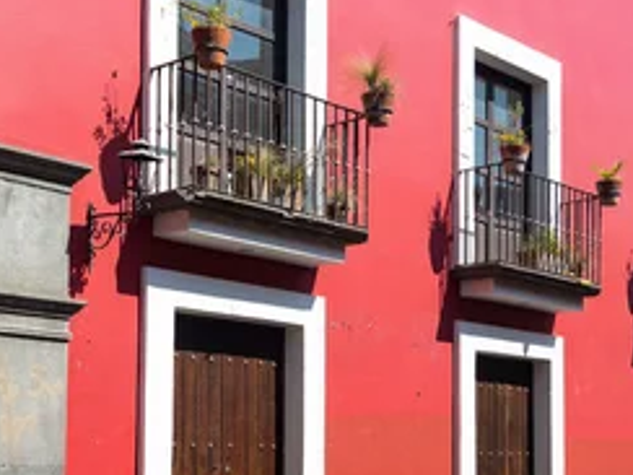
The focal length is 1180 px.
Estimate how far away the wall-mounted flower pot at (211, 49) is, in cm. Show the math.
Endpoints: (211, 23), (211, 70)
Real size ≈ 31.8 cm
Size in the image = 70 − 23 = 47 px
Depth = focal length × real size / size in the image = 1180 × 31.8 / 47 = 798.4 cm
